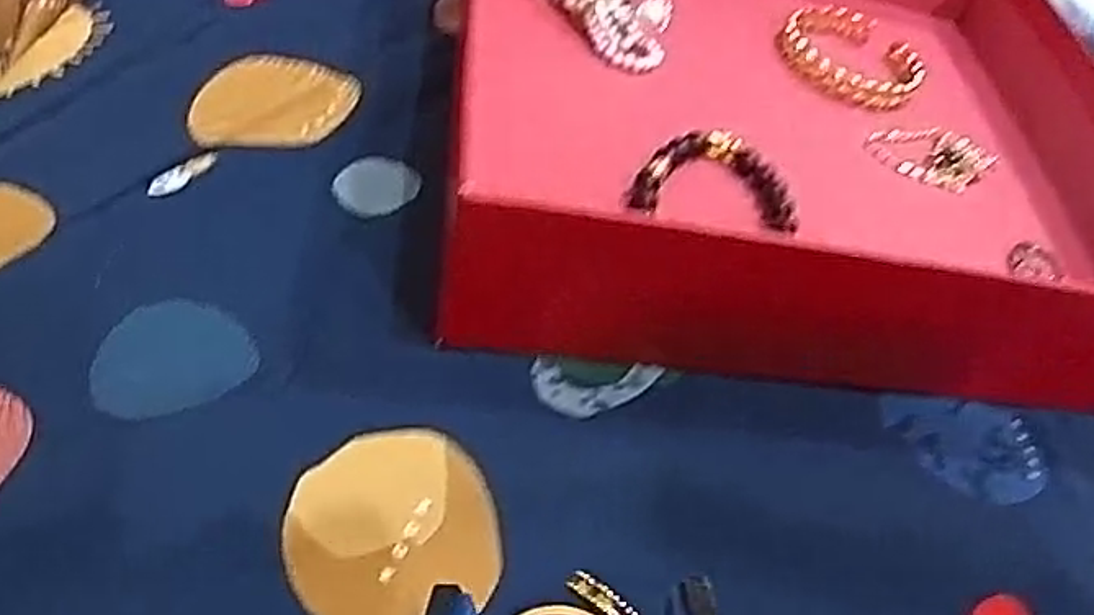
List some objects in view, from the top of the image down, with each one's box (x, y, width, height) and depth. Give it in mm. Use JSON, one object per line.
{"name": "gold ring bracelet", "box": [777, 5, 150, 105], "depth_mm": 370}
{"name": "small ring", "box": [625, 131, 171, 103], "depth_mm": 302}

